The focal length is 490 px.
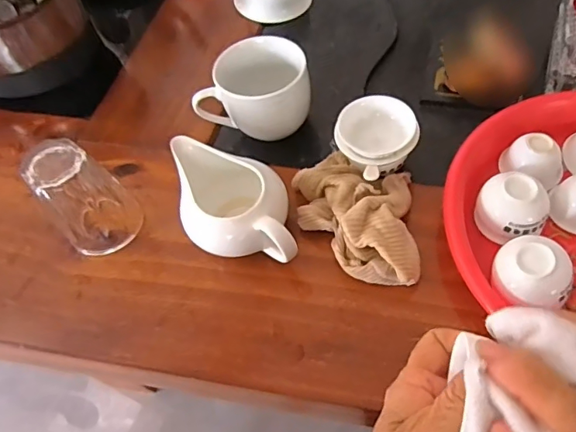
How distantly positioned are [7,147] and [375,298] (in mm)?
380

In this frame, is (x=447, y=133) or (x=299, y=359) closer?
(x=299, y=359)

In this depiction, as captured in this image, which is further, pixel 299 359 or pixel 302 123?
pixel 302 123

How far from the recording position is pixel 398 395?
244 millimetres

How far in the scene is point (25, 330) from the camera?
1.305 feet

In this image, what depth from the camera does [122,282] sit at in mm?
404

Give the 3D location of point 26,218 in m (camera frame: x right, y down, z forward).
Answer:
(-0.217, 0.003, 0.458)

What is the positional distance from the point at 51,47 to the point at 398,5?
1.192ft

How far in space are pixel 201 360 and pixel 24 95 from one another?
0.36 meters

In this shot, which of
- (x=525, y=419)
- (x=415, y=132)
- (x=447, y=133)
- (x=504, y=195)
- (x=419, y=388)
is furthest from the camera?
(x=447, y=133)

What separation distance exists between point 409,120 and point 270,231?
0.498 ft

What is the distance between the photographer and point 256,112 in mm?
424

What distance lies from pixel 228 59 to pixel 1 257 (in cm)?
24.6

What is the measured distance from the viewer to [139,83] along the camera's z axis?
53.9cm

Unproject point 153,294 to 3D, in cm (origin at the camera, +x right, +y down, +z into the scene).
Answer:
(-9.9, 6.0, 39.3)

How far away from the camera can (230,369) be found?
1.155ft

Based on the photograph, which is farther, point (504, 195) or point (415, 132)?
point (415, 132)

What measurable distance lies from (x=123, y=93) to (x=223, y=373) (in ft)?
1.05

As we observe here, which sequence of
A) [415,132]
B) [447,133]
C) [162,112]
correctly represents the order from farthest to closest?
[162,112], [447,133], [415,132]

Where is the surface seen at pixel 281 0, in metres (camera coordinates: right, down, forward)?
(-0.003, -0.233, 0.550)

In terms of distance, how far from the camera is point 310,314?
361 millimetres

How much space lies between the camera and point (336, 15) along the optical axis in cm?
55.3

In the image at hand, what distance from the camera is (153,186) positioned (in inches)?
17.89
